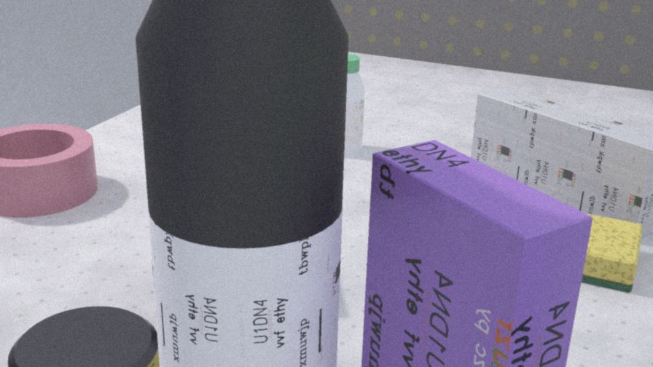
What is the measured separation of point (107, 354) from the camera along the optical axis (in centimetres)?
44.4

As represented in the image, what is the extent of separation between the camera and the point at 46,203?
0.678m

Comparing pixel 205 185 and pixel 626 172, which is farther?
pixel 626 172

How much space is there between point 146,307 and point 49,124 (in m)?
0.285

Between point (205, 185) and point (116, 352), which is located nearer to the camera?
point (205, 185)

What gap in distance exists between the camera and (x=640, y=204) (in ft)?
2.121

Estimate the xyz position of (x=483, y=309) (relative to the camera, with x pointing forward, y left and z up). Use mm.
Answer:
(301, -61, -49)

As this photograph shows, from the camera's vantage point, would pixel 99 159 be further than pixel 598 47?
No

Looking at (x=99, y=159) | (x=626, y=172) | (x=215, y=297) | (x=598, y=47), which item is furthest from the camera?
(x=598, y=47)

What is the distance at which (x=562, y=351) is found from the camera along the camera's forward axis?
0.314 metres

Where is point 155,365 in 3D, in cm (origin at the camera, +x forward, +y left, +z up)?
(45.4, 10.0, -10.6)

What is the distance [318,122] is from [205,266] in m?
0.076

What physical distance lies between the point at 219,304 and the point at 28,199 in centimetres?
40.6

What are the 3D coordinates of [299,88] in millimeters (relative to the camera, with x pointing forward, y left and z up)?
(296, 10, 36)

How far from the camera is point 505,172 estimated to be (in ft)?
2.471

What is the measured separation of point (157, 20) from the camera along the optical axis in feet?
0.979

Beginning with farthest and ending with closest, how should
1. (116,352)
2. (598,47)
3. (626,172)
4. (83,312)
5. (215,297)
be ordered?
(598,47), (626,172), (83,312), (116,352), (215,297)

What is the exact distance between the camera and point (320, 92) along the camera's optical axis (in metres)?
0.304

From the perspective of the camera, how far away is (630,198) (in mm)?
652

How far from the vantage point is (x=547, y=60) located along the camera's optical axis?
3.674 ft

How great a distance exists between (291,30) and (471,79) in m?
0.852

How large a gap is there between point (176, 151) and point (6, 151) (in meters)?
0.490

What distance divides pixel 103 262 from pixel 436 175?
368 millimetres
